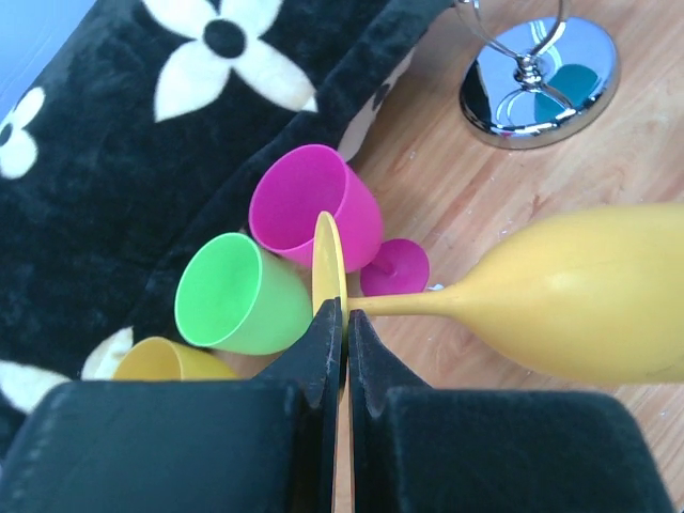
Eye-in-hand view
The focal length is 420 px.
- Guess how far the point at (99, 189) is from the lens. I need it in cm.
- Around 35.1 centimetres.
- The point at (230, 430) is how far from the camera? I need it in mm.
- Around 32 millimetres.
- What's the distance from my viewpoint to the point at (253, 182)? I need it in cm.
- Around 37.9 centimetres.
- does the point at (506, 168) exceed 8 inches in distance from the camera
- Yep.
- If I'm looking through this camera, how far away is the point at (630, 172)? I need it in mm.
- Around 344 millimetres.
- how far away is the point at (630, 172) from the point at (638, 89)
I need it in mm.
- Around 84 millimetres.
